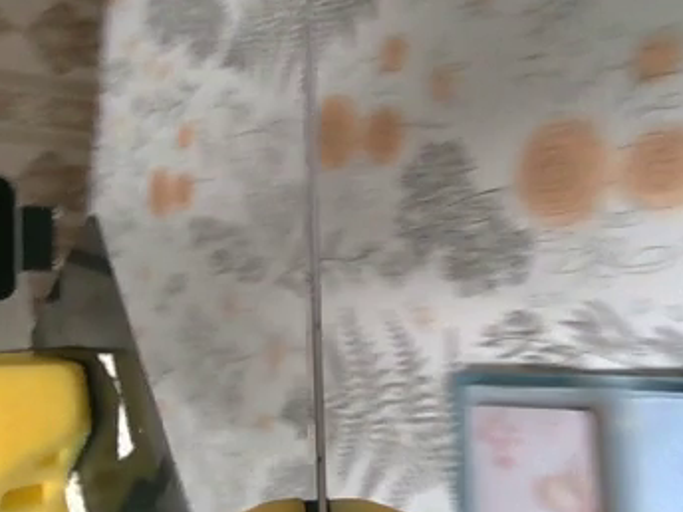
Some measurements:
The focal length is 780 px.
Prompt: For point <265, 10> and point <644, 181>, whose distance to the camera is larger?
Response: point <265, 10>

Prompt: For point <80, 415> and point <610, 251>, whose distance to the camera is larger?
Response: point <610, 251>

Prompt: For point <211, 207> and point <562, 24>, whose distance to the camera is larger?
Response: point <211, 207>

